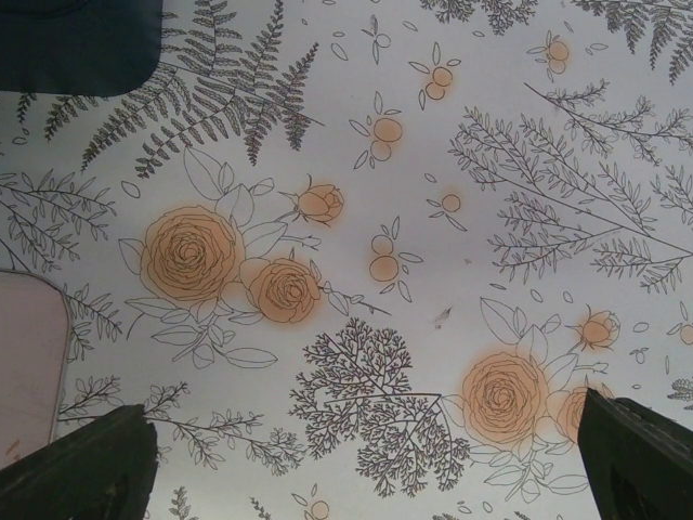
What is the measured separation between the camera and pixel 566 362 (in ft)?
0.674

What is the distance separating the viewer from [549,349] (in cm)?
20.5

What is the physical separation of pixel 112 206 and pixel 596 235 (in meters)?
0.213

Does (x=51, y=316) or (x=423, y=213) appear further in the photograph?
(x=423, y=213)

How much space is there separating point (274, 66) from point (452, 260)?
115 mm

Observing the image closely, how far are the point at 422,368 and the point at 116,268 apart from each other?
0.132 meters

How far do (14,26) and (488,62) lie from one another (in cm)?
18.3

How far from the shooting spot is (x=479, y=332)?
202 mm

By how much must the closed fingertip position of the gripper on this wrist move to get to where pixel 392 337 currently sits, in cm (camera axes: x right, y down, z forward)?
(1.3, -0.2, 10.3)

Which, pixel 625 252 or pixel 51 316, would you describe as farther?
pixel 625 252

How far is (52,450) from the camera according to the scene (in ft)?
0.243

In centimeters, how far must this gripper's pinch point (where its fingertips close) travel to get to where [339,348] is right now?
10.1

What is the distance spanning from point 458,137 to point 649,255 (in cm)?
10.8

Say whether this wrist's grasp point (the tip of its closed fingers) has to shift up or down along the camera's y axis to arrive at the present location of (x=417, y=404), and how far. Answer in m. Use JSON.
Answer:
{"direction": "down", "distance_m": 0.027}

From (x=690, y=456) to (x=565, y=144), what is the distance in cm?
17.9

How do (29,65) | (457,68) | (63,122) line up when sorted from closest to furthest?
1. (29,65)
2. (63,122)
3. (457,68)

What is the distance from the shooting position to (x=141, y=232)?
0.191 meters

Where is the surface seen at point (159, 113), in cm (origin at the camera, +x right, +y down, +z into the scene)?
(-7.7, -6.1, 19.7)

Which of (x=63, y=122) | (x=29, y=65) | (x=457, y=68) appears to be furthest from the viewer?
(x=457, y=68)

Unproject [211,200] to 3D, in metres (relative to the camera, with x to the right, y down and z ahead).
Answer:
(-0.056, -0.024, 0.196)

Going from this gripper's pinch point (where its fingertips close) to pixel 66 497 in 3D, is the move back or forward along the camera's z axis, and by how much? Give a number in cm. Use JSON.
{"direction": "back", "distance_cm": 2.2}

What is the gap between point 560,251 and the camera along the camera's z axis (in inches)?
8.27

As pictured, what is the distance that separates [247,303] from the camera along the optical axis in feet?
0.634

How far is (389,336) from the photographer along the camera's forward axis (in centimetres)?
19.8

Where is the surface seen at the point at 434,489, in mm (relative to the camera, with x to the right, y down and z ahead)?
(38, 97, 194)

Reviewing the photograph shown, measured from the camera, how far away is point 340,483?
19.0 centimetres
